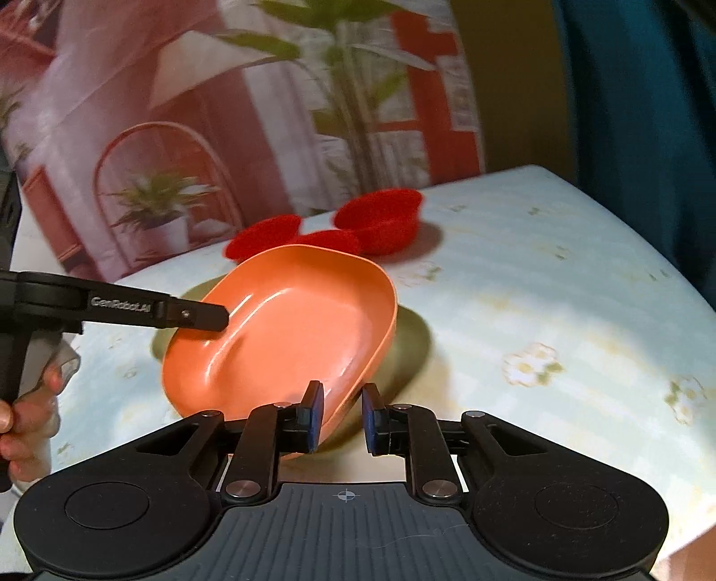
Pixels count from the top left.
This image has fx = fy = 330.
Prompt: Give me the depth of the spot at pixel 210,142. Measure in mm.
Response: about 575 mm

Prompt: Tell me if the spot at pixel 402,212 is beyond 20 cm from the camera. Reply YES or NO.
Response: YES

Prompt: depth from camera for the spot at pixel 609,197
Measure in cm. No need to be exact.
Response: about 35 cm

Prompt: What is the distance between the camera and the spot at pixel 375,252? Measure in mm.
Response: about 395 mm

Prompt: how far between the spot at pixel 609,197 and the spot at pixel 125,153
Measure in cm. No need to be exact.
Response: about 94 cm

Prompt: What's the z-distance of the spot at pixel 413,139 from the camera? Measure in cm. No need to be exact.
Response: about 55 cm

